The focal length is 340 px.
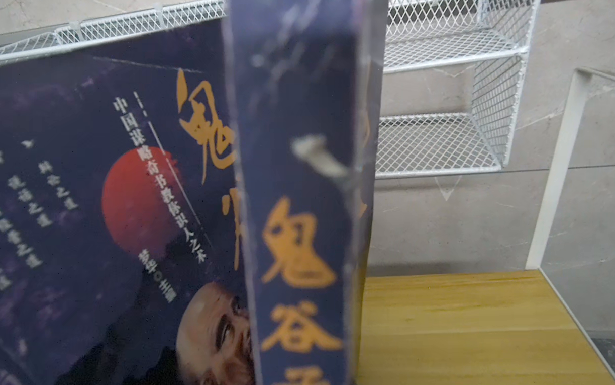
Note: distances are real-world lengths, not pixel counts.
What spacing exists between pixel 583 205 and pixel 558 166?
0.696 feet

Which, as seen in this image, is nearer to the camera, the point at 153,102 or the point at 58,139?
the point at 58,139

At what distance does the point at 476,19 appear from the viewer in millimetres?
302

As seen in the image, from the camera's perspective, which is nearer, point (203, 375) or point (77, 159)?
point (77, 159)

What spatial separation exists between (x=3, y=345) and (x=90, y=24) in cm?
36.9

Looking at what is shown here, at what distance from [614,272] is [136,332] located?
548 millimetres

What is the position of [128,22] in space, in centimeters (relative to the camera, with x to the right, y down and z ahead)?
(-17.9, -16.0, 34.2)

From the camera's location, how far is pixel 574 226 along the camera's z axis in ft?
1.33

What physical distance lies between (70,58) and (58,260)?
0.156 feet

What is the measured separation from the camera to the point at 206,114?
0.13 metres

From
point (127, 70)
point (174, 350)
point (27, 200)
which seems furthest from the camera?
point (174, 350)

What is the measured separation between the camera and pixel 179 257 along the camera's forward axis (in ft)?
0.41

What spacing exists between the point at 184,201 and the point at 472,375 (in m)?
0.20

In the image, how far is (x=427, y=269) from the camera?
18.32 inches

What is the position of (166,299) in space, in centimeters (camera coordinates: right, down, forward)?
(-4.9, 3.5, 11.8)

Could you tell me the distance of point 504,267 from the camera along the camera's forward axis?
1.463 ft

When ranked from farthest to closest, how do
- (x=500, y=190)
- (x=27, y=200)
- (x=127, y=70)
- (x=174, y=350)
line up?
(x=500, y=190) > (x=174, y=350) > (x=127, y=70) > (x=27, y=200)

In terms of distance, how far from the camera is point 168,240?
119 mm

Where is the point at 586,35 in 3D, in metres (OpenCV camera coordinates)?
(0.263, -0.138, 0.315)

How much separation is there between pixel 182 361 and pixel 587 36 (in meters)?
0.41

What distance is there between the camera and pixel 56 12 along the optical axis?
0.38 m

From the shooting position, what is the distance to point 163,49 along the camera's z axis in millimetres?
112
